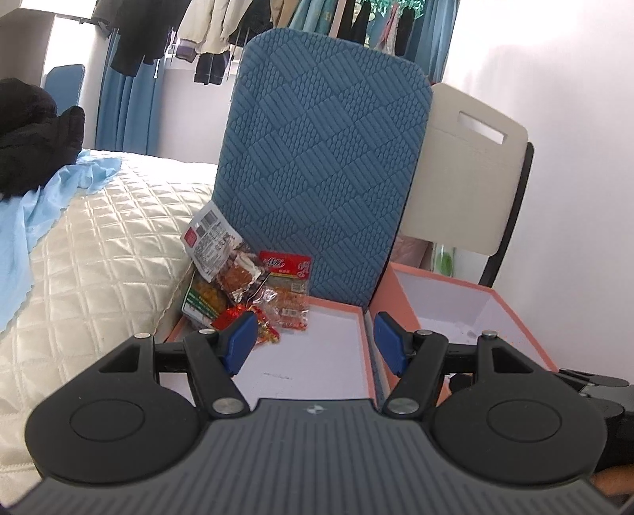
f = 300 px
How far does the camera sit from the cream quilted bed cover located at 91,269?
A) 1288 millimeters
B) 625 millimeters
C) 2654 millimeters
D) 304 millimeters
D
Where along the depth axis is the spot at pixel 116,314, counting from the camera?
A) 145 millimeters
B) 280 millimeters
C) 75 millimeters
B
At what distance from the camera does the spot at pixel 386,184 appear?
A) 327 millimeters
B) 530 millimeters
C) 858 millimeters
D) 202 millimeters
B
